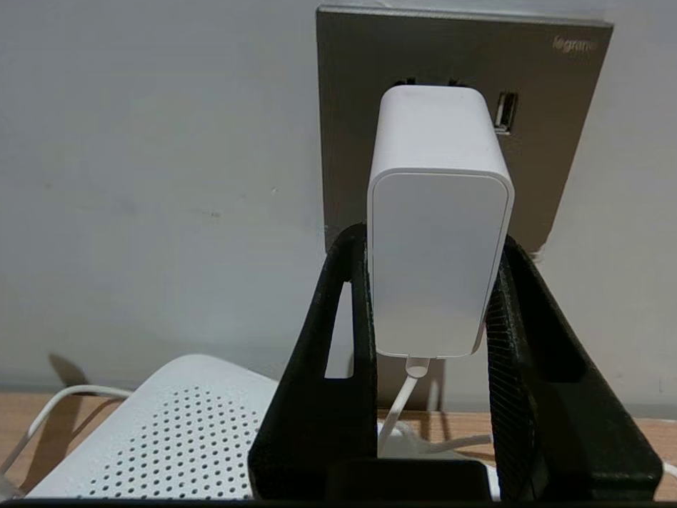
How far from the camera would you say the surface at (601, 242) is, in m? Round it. It's roughly 0.19 meters from the lens.
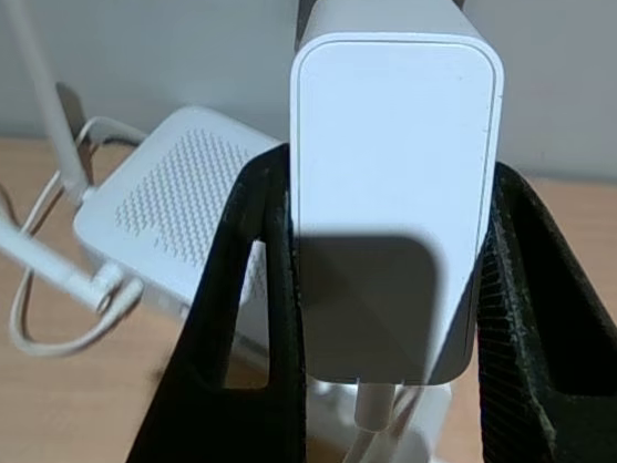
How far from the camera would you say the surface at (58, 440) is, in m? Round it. It's roughly 0.37 meters from the lens.
